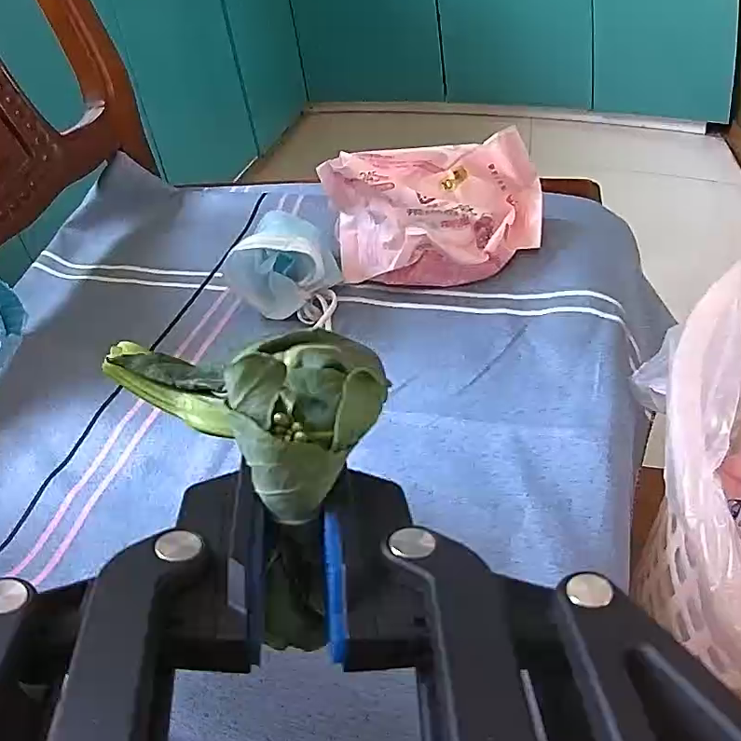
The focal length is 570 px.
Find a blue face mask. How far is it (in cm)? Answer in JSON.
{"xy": [285, 262], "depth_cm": 33.1}
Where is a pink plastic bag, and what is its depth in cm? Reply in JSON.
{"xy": [425, 216], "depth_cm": 32.4}
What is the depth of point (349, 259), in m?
0.347
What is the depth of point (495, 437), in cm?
24.1
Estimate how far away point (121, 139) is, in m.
0.485
